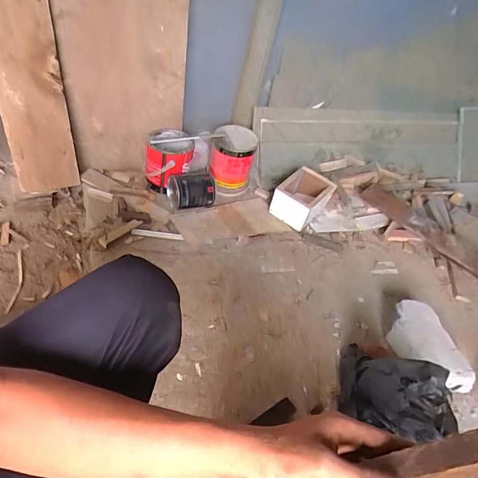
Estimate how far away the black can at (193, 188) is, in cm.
115.5
